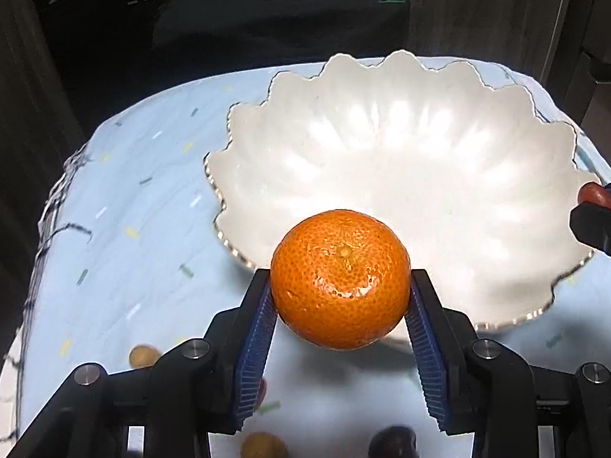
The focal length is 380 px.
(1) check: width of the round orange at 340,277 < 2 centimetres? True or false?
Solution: false
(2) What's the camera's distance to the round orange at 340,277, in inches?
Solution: Its depth is about 3.9 inches.
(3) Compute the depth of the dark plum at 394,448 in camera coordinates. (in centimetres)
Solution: Depth: 15.9 centimetres.
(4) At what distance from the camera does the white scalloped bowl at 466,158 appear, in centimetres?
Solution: Estimated at 33.0 centimetres.
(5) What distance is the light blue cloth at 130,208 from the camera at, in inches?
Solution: Roughly 11.7 inches.
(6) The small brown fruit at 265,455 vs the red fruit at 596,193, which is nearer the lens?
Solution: The closer one is the red fruit.
